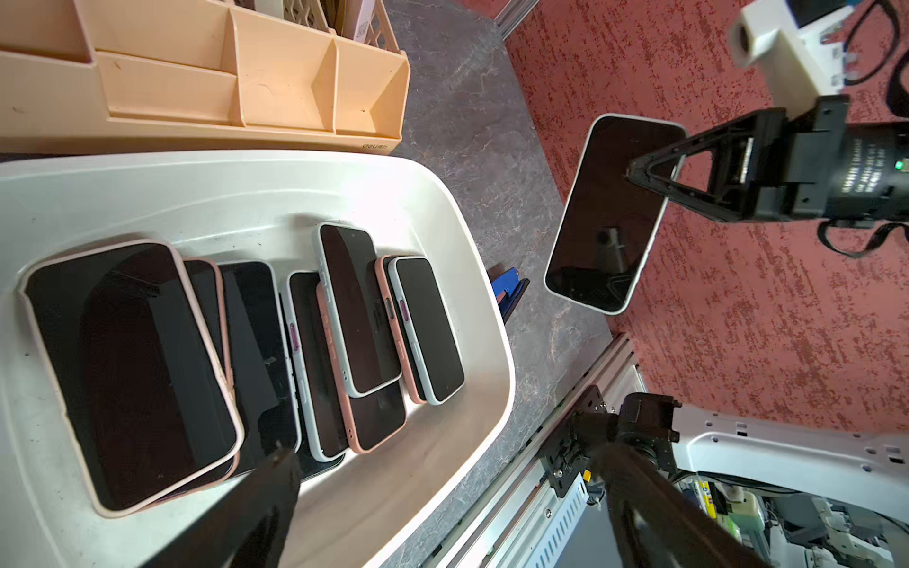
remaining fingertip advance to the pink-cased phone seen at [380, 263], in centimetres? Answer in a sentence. For the fingertips to be even with the pink-cased phone seen at [380, 263], the arm must advance 24.0 centimetres.
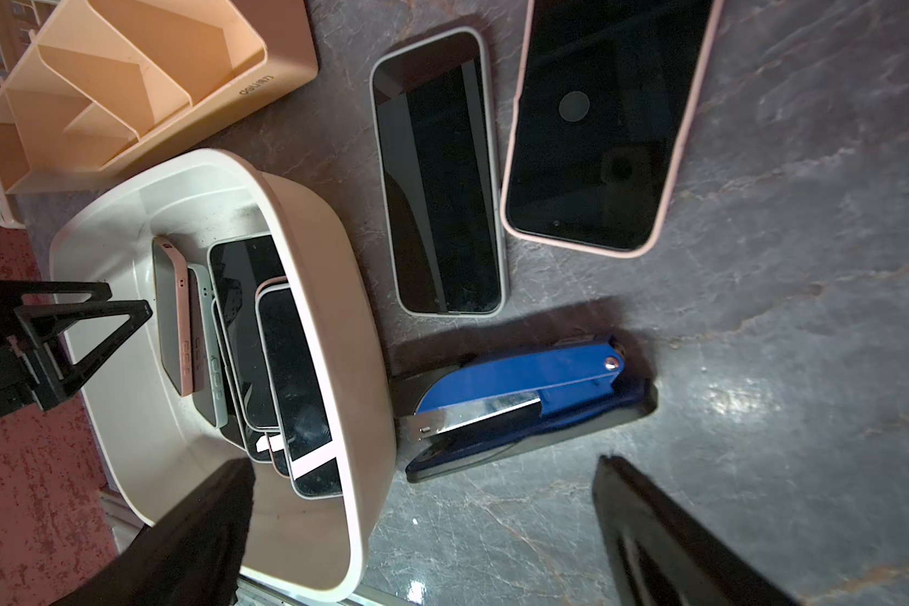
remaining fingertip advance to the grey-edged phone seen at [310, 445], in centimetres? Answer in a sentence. For the fingertips to be even with the grey-edged phone seen at [310, 445], the arm must advance 12.9 centimetres.
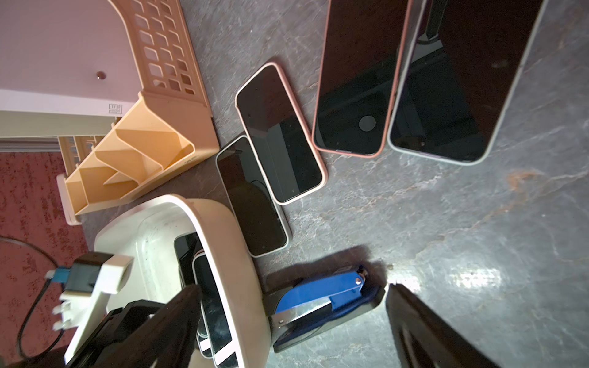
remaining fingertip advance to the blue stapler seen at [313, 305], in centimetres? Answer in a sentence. For the fingertips to be even with the blue stapler seen at [313, 305], the arm must advance 8.8 centimetres.
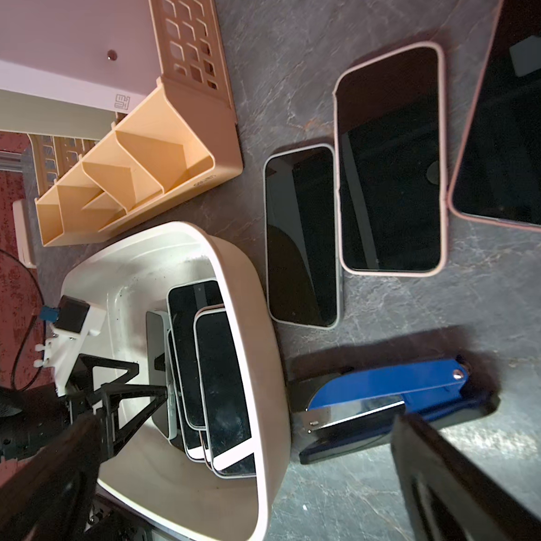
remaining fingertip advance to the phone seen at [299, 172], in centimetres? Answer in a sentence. For the fingertips to be even with the phone seen at [299, 172], the arm must advance 22.6 centimetres.
